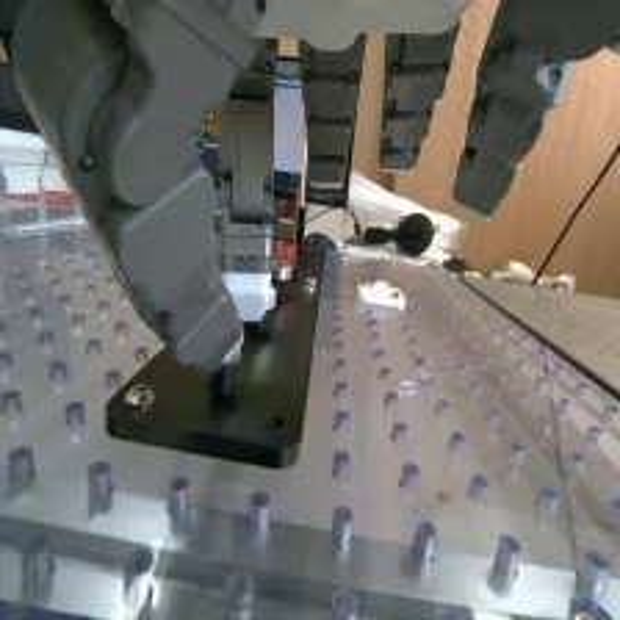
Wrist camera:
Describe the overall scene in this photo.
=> A grey robotic hand reaches down over a black plate that lies on a clear surface dotted with rows of small holes or pegs. A small white piece sits on the surface to the right of the plate. Behind are some cluttered items, including a round black object, and a tan wood-like panel.
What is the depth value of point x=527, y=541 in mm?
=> 116 mm from the camera.
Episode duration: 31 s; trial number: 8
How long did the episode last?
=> 31 seconds
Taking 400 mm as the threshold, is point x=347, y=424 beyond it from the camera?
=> no
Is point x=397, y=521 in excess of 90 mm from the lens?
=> yes
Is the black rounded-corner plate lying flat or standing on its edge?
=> The black plate is lying flat.
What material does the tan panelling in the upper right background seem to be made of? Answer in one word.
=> Wood
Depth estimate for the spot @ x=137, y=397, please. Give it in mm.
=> I'd say 138 mm.
